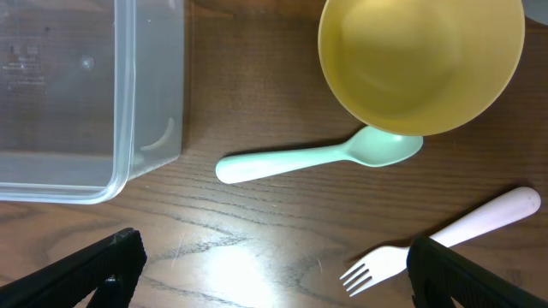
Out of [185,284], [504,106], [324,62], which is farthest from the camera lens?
[185,284]

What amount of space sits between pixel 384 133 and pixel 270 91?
0.309 feet

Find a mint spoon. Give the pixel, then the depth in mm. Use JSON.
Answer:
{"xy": [316, 158], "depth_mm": 218}

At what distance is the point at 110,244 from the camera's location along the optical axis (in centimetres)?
7.8

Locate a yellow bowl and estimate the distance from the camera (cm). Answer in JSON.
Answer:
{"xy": [419, 59], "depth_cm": 20.9}

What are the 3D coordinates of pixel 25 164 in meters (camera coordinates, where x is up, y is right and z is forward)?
(-0.011, -0.223, 0.249)

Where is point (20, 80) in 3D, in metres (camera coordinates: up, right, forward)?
(0.064, -0.222, 0.243)

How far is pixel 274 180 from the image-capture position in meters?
0.229

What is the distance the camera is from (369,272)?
224 mm

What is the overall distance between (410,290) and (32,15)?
0.394 metres

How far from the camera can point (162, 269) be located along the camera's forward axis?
0.807 ft

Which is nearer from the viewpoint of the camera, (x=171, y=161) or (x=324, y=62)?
(x=324, y=62)

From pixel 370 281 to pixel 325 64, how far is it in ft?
0.574

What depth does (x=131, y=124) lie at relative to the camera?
0.139m

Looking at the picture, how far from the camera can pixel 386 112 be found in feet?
0.685

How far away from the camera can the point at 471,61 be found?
0.615 feet

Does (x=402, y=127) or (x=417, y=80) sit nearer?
(x=402, y=127)

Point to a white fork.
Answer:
[445,244]

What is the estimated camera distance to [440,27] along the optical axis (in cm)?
20.3

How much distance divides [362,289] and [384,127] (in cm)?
14.0
